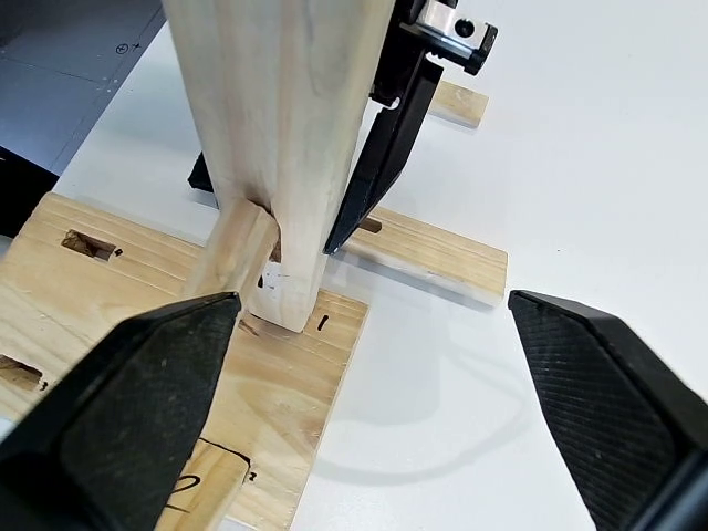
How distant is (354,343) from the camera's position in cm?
20.0

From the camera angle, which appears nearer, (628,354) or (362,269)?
(628,354)

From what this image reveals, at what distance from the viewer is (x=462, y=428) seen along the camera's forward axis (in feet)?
0.659

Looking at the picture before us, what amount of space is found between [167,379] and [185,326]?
11 mm

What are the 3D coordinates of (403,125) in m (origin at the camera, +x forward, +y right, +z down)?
(0.136, 0.014, -0.063)

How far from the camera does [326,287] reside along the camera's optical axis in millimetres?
221

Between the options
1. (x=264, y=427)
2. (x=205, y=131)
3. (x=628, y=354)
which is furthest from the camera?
(x=264, y=427)

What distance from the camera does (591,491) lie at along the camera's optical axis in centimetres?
6.7

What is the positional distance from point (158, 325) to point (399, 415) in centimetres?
16.4

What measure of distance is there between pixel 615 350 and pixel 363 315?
0.153 meters

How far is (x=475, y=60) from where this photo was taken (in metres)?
0.128

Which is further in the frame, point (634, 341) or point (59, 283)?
point (59, 283)

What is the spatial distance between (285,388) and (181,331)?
123mm

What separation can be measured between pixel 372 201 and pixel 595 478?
0.115m

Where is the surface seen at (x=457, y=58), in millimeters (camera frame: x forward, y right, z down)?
(129, 34, -85)

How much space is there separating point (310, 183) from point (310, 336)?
110 millimetres

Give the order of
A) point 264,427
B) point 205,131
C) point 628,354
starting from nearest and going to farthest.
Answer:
point 628,354 → point 205,131 → point 264,427

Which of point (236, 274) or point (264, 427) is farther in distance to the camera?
point (264, 427)

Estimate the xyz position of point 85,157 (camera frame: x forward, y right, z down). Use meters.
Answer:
(0.247, -0.208, -0.091)

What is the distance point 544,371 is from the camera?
8.4 centimetres

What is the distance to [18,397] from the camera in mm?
176

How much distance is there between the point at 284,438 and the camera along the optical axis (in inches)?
7.04

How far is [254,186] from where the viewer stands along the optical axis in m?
0.116
